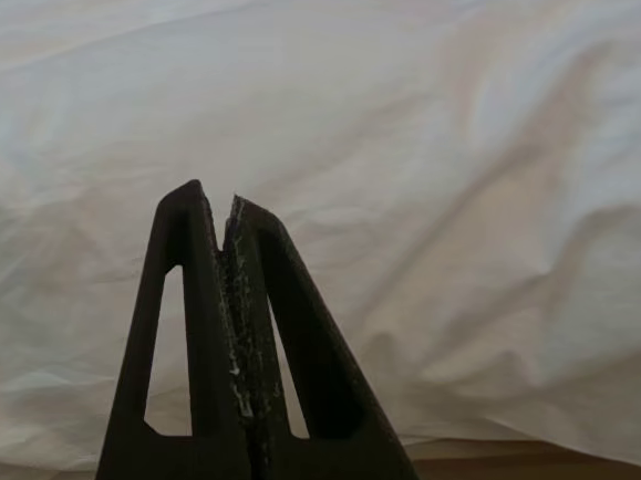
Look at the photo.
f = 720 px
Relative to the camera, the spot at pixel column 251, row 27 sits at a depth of 0.414 metres.
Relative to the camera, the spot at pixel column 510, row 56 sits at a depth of 0.418 metres.
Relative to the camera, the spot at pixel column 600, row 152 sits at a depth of 0.415 metres.
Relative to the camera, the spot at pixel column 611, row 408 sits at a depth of 0.477 metres.
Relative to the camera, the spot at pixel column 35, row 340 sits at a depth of 0.353 metres.
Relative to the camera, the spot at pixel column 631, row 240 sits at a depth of 0.412 metres.
